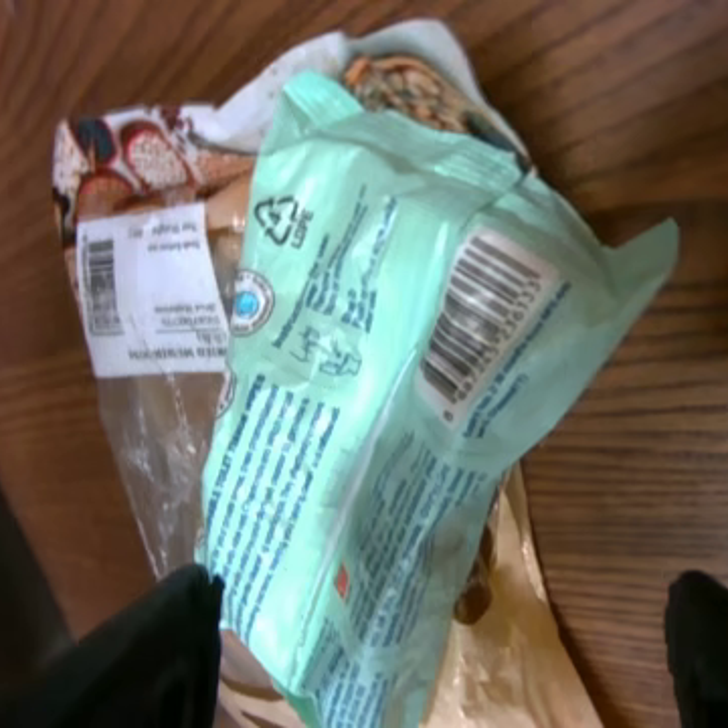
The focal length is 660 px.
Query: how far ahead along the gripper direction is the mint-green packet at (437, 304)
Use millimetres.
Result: 30
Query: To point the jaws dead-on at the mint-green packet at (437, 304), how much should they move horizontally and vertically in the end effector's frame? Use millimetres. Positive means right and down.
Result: [-4, -35]
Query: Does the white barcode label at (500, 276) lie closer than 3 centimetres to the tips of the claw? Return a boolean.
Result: False
